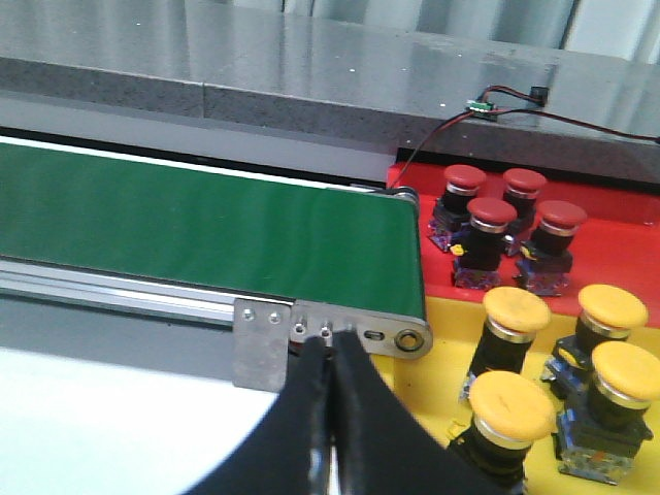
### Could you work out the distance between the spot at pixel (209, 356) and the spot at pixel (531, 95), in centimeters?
About 50.1 cm.

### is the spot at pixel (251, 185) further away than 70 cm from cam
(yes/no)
No.

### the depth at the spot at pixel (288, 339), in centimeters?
About 29.8 cm.

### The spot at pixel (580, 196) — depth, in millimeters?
About 569 mm.

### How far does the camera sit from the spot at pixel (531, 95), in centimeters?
About 62.4 cm.

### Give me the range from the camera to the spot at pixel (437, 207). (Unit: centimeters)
About 48.0 cm.

